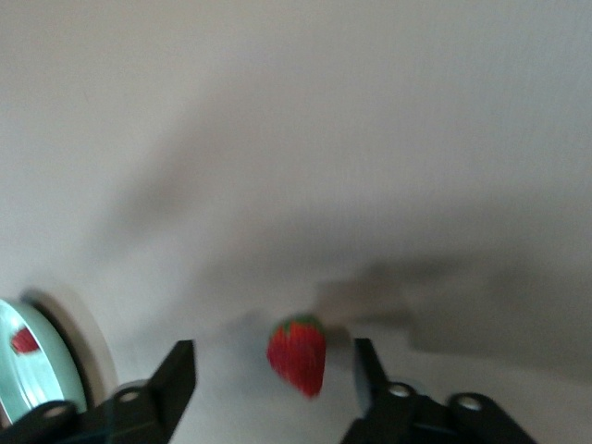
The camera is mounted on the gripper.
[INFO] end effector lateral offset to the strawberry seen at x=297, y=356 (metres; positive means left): -0.01
